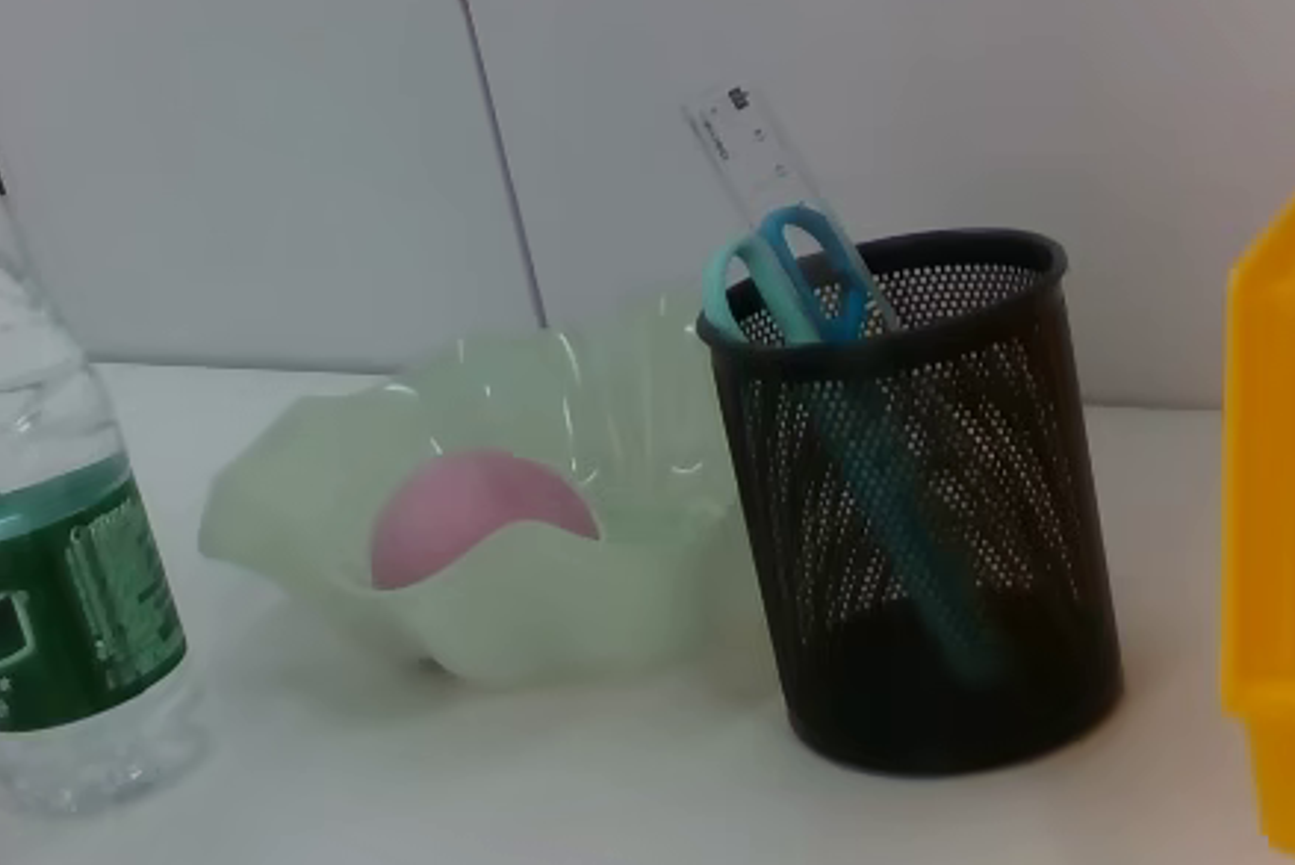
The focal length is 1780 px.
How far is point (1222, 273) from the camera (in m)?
0.558
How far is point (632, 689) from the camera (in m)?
0.485
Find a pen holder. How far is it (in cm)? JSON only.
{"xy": [957, 408], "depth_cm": 37.9}
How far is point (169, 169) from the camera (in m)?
0.897
